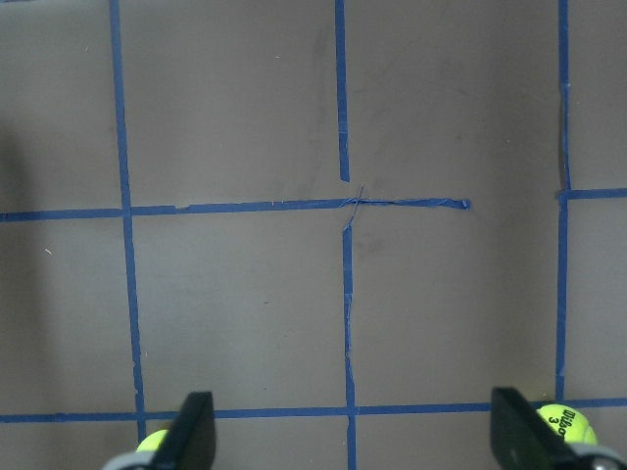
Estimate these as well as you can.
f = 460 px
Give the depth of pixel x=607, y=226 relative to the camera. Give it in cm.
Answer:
Roughly 49.6 cm.
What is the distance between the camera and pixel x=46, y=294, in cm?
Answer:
Its depth is about 51.6 cm.
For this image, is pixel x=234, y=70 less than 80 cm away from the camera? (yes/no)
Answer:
Yes
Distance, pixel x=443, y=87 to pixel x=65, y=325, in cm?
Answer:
I get 49.8 cm.
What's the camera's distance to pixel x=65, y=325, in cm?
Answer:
Estimated at 51.9 cm.
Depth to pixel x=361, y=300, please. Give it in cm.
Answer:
The camera is 50.9 cm from pixel x=361, y=300.
